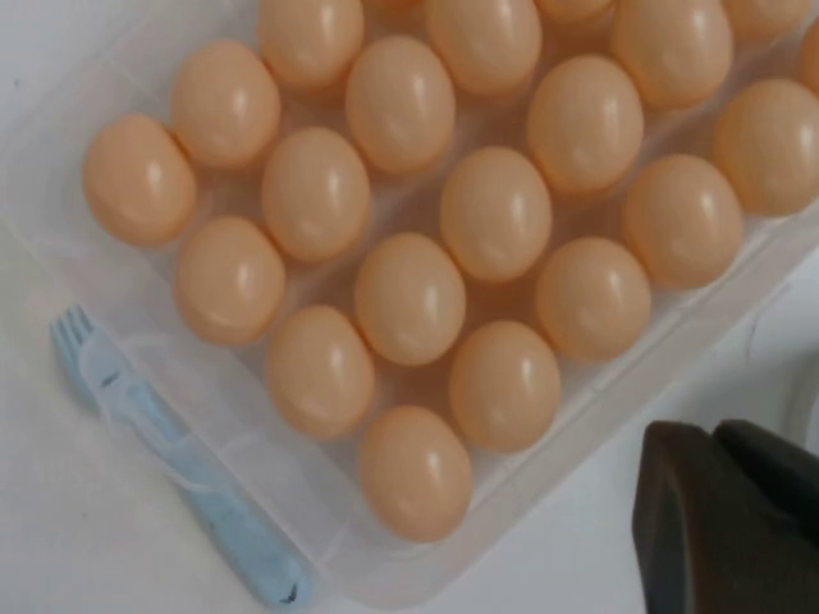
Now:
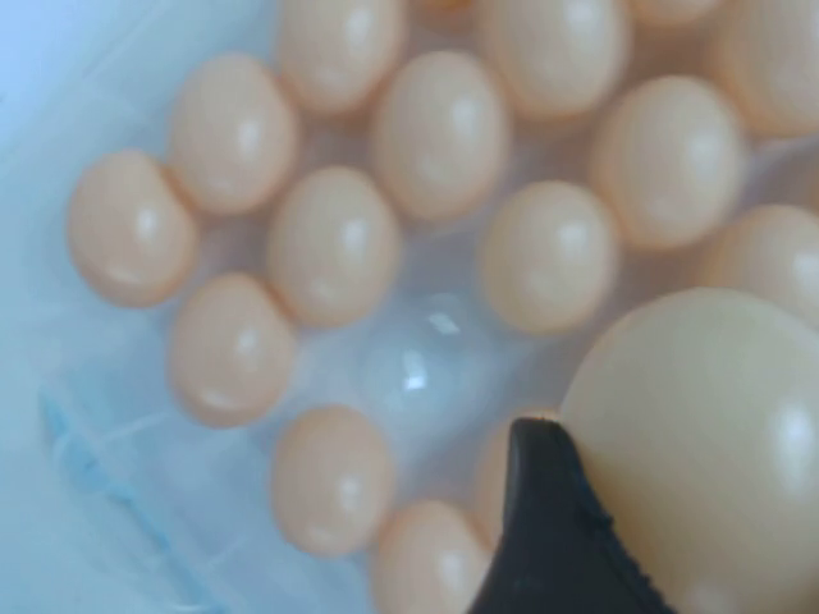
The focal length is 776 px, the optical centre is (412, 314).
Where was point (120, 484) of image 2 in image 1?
[117, 416]
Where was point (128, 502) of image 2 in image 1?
[124, 432]
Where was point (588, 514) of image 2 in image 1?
on the gripper
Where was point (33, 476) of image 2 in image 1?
[36, 412]
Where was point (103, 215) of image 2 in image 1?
[119, 168]
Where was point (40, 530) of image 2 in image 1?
[41, 460]
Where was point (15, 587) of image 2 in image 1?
[17, 514]
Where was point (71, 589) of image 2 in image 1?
[69, 512]
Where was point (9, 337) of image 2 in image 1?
[16, 289]
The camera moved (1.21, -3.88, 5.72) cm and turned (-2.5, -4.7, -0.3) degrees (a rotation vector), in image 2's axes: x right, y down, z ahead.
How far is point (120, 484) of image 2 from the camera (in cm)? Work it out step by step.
In image 1: (117, 416)
Lens distortion: small
Without the rotation = (117, 416) rotated by (2.5, 4.7, 0.3) degrees = (189, 378)
Parallax in y = 378 - 484 = -106 px
Pixels from centre = 378 - 314 = 64 px
Depth = (focal length * move down - pixels from centre * move ahead) / parallax = (776 * (-3.88) - 64 * 5.72) / (-106) = (-3010.88 - 366.08) / (-106) = -3376.96 / (-106) = 31.9 cm
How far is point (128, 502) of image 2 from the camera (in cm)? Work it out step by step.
In image 1: (124, 432)
Lens distortion: small
Without the rotation = (124, 432) rotated by (2.5, 4.7, 0.3) degrees = (195, 394)
Parallax in y = 394 - 502 = -108 px
Pixels from centre = 394 - 314 = 80 px
Depth = (focal length * move down - pixels from centre * move ahead) / parallax = (776 * (-3.88) - 80 * 5.72) / (-108) = (-3010.88 - 457.6) / (-108) = -3468.48 / (-108) = 32.1 cm
